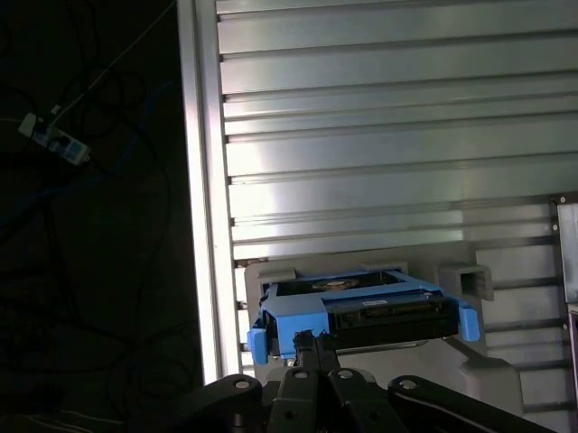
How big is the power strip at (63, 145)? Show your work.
Physical size ≈ 24.1 cm
Edges: (22, 121), (87, 160)
Size in pixels = √((87 - 22)² + (160 - 121)²) = 76 px
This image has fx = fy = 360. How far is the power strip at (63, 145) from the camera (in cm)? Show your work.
Distance from the camera = focal length × physical size / size in pixels = 360 × 24.1 / 76 = 114.2 cm
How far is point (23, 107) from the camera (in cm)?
114.8
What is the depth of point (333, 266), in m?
0.332
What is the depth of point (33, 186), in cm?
114.0
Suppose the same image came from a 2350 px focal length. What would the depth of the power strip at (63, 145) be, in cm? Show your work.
Distance from the camera = focal length × physical size / size in pixels = 2350 × 24.1 / 76 = 745.2 cm
